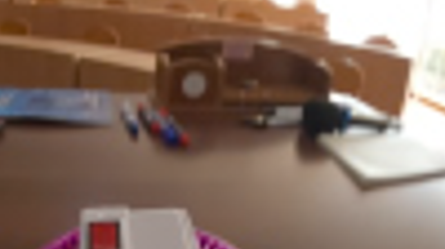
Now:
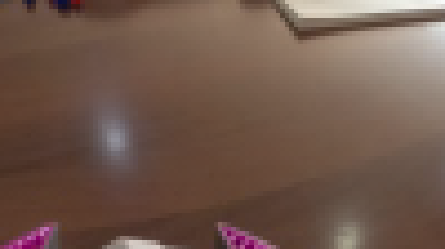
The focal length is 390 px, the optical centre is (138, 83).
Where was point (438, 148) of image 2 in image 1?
out of view
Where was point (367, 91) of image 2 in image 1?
[417, 226]
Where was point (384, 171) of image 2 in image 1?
out of view
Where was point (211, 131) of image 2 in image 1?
out of view
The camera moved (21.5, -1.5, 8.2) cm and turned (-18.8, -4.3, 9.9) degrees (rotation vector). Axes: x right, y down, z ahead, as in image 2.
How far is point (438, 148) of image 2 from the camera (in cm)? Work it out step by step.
Match in image 1: out of view, so can't triangulate
Estimated depth ≈ 24.0 cm
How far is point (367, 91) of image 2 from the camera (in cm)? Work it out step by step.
Match in image 1: (417, 226)
Lens distortion: too large to triangulate
Estimated depth ≈ 31.5 cm
